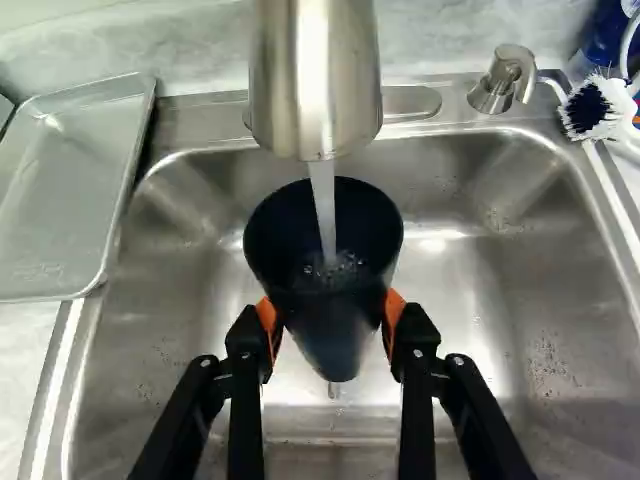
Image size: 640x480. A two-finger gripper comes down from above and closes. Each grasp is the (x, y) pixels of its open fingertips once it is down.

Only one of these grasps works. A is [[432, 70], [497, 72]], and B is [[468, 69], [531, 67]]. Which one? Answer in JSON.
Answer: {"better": "B", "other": "finger_hits_object"}

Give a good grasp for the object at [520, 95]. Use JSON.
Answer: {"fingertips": [[477, 75], [543, 67]]}

